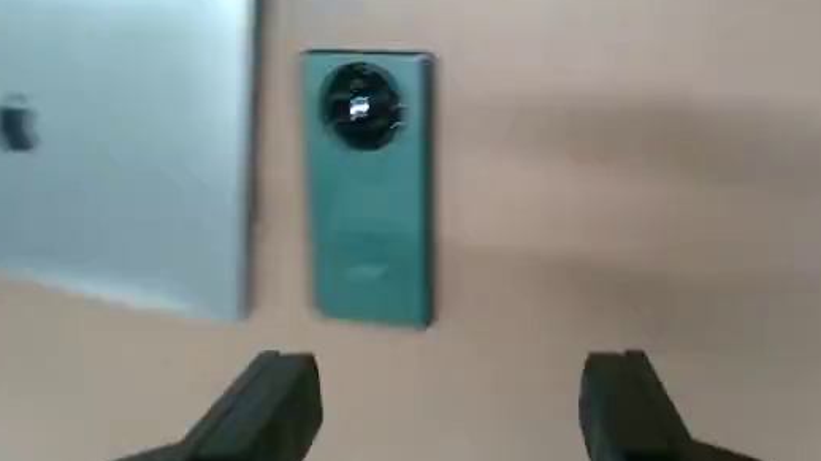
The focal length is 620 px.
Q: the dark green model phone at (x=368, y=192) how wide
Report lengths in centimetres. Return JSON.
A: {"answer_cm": 7.2}
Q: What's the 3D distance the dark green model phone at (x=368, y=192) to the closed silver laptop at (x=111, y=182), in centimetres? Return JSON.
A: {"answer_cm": 16.2}
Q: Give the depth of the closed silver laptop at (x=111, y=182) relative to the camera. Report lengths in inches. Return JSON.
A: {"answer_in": 14.2}
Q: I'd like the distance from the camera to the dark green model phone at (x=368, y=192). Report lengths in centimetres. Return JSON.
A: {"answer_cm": 33.2}
